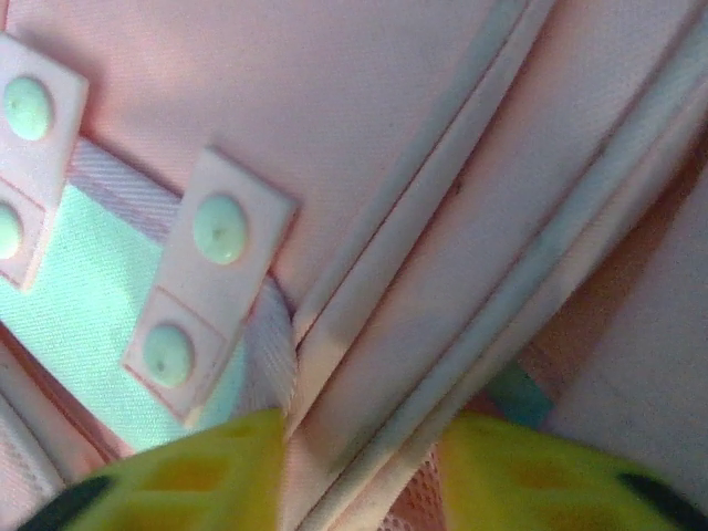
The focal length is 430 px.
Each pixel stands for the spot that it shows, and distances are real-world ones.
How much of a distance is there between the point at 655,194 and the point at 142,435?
0.388 ft

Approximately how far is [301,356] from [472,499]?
0.04 meters

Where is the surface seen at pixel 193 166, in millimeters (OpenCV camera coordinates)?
(-35, -22, 92)

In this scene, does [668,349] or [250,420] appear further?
[250,420]

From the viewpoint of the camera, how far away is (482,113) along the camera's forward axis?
0.07 m

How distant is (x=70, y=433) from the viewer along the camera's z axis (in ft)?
0.39

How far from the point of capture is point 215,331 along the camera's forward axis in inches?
3.66

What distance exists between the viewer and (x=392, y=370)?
0.08 m

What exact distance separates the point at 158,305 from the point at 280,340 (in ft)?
0.10

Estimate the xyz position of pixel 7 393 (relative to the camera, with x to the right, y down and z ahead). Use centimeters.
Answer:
(-9.6, 3.4, 11.8)

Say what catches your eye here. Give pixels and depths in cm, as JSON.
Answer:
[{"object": "pale green panel", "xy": [66, 277], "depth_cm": 10.8}]

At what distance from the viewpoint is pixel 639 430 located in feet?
0.20

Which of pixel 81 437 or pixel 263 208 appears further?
pixel 81 437

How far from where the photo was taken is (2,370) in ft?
0.39

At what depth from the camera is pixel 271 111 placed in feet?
0.28

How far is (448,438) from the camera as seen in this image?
3.14 inches

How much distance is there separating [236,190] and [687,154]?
0.248 ft
